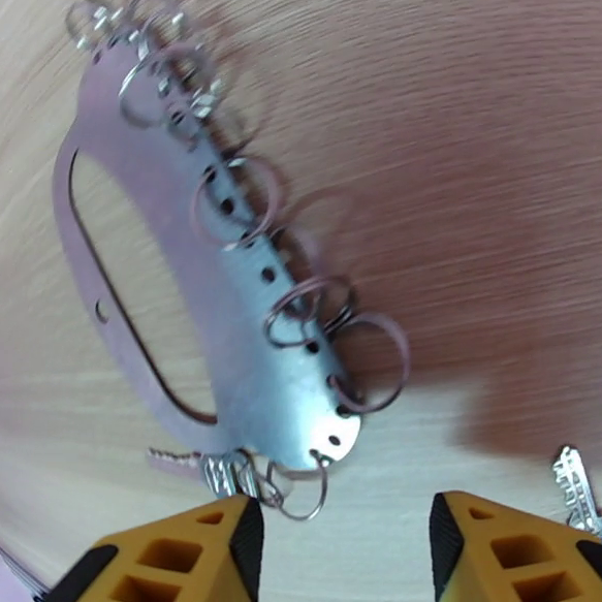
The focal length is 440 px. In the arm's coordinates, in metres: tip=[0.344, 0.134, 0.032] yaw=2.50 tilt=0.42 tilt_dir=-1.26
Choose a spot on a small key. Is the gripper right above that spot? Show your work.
Small key: at (568, 468)
Spot straight below the gripper: (382, 463)
Gap right in the picture: about 0.050 m
Gap up in the picture: about 0.005 m
Picture right, in the arm's axes = (cos(yaw), sin(yaw)) = (cos(2.50), sin(2.50)) = (-0.801, 0.598)
Picture up, in the arm's axes = (-sin(yaw), cos(yaw)) = (-0.598, -0.801)
Move = gap right * picture right + gap up * picture up = 0.050 * (-0.801, 0.598) + 0.005 * (-0.598, -0.801) = (-0.043, 0.026) m
Goal = tip + move = (0.344, 0.134) + (-0.043, 0.026) = (0.301, 0.160) m
Length of the move = sqrt((-0.043)^2 + 0.026^2) = 0.050 m
Lined up (within 0.02 m)? 0.050 >= 0.02, so no
